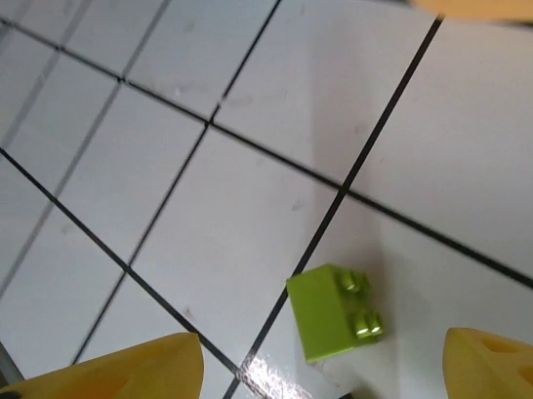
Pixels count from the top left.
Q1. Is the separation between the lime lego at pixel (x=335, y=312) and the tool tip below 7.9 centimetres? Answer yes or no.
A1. yes

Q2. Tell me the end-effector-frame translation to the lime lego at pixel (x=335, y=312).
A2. right by 0.6 centimetres, down by 2.2 centimetres and forward by 3.9 centimetres

